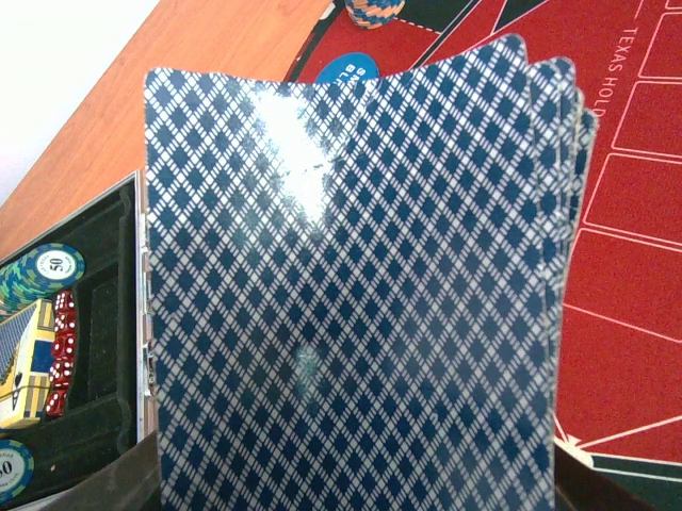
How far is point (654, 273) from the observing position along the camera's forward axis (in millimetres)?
162

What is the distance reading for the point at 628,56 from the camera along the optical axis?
19.4cm

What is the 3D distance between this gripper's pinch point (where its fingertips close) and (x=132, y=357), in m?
0.19

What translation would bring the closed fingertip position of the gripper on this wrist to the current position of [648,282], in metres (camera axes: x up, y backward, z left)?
(0.025, -0.067, -0.121)

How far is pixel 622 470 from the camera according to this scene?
0.487 feet

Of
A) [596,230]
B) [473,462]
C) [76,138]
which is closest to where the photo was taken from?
[473,462]

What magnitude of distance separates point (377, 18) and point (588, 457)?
268 mm

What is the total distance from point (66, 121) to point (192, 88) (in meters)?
0.51

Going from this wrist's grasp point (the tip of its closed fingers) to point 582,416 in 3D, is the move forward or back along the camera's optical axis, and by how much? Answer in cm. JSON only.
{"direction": "forward", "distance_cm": 6.4}

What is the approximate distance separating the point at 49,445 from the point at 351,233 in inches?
13.11

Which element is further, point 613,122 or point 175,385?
point 613,122

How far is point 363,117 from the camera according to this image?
6.2cm

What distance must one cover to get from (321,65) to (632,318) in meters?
0.24

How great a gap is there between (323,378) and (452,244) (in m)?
0.03

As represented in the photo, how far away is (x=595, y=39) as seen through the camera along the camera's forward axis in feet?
0.67

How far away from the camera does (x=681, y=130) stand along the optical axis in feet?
0.57

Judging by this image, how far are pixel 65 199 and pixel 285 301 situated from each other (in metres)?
0.44

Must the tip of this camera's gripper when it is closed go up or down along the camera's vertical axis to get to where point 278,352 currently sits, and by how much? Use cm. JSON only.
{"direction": "up", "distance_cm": 2.0}

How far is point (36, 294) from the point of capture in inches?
12.82

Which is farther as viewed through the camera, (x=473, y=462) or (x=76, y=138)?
(x=76, y=138)

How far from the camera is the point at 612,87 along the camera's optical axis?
0.19 meters

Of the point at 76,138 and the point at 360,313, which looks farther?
the point at 76,138

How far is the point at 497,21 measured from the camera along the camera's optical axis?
0.23 metres

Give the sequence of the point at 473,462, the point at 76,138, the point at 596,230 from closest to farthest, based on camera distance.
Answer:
the point at 473,462 < the point at 596,230 < the point at 76,138

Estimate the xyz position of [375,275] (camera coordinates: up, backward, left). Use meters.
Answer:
(-0.003, -0.062, -0.006)

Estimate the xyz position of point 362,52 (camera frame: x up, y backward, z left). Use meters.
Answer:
(0.136, -0.276, -0.017)

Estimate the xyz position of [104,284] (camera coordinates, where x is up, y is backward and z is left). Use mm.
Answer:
(-22, -319, 179)
